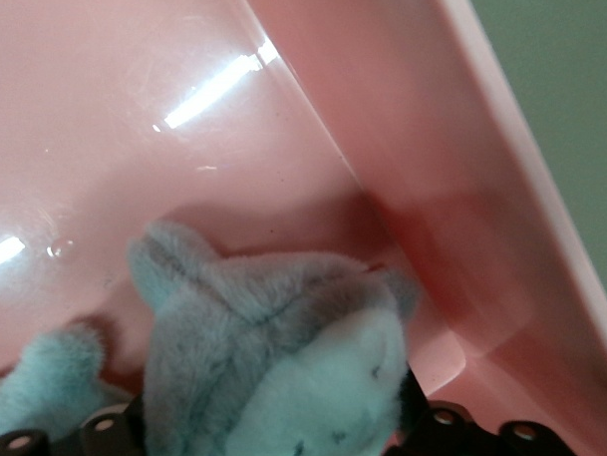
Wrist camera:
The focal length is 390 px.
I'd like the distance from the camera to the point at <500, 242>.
0.083 m
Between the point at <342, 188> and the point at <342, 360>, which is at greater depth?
the point at <342, 188>
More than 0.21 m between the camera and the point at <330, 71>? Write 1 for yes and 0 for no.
0
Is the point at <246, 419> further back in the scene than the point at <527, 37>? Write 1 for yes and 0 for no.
0
